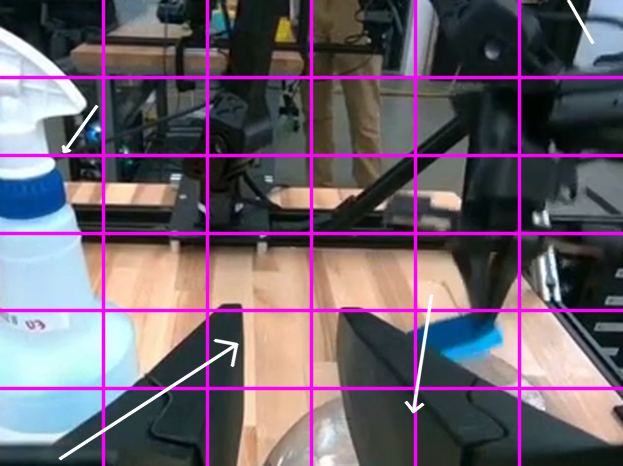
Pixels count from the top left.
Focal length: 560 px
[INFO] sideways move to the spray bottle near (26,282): 11cm left
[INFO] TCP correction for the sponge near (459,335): 16cm right, then 17cm down
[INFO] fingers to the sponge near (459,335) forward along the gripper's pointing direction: 29cm
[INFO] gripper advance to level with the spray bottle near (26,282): 14cm
